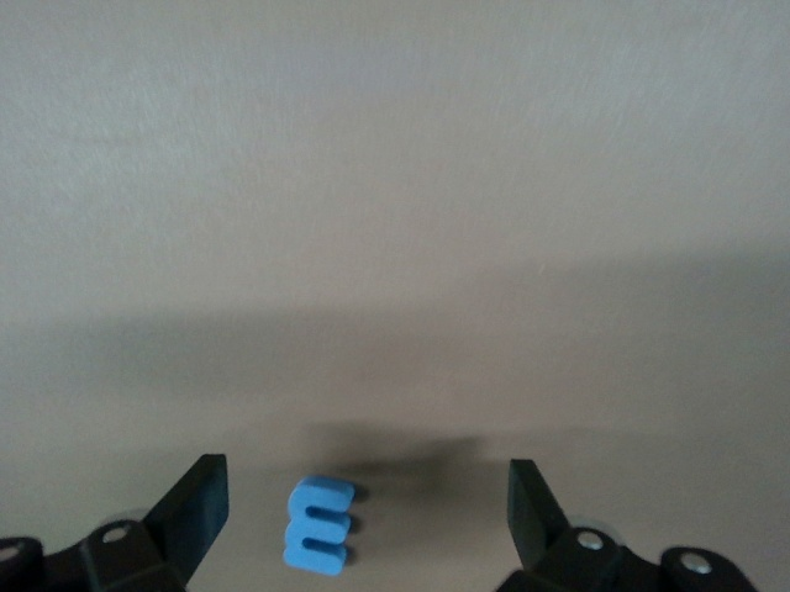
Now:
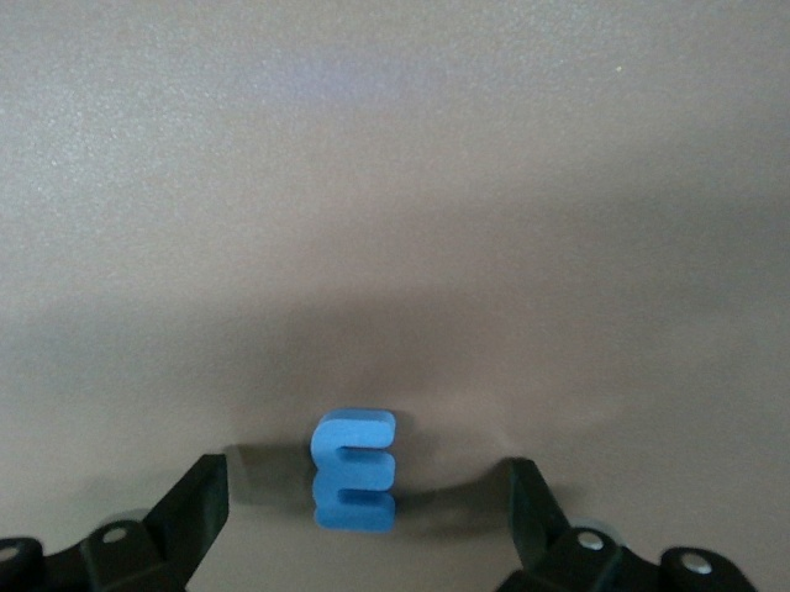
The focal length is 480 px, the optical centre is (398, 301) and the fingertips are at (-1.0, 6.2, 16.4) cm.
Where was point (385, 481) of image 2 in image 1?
[341, 536]
